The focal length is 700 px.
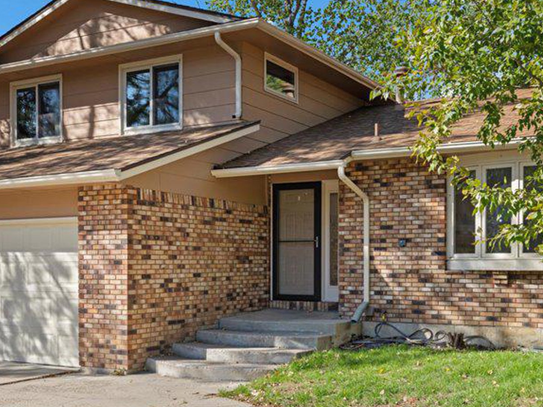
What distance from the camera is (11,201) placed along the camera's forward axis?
35.7ft

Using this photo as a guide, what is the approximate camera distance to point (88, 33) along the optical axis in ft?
46.2

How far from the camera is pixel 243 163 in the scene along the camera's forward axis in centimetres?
1159

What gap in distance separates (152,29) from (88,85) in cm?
168

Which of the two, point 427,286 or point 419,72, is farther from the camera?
point 427,286

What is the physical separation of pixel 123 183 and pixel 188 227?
1.56 metres

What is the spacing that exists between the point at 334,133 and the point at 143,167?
4.51m

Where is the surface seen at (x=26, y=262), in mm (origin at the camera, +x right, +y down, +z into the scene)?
(-3773, 914, 10739)

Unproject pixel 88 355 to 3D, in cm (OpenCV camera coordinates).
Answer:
(-265, 220, 999)

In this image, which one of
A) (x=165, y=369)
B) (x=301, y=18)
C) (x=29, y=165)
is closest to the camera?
(x=165, y=369)

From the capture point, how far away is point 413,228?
1077 centimetres

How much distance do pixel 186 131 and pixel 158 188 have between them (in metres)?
2.32

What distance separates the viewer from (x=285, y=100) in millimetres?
13474

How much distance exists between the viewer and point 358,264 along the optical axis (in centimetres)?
1127

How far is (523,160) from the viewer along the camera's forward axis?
10.1 meters

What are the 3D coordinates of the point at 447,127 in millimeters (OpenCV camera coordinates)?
(1689, -718, 6927)

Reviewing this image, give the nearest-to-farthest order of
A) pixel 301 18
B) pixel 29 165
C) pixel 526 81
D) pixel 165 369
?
pixel 526 81 < pixel 165 369 < pixel 29 165 < pixel 301 18

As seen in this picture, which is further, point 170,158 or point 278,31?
point 278,31

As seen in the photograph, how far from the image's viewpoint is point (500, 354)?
8.73 metres

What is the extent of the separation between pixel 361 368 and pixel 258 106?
570cm

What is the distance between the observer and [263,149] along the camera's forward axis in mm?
12473

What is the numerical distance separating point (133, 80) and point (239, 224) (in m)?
3.50
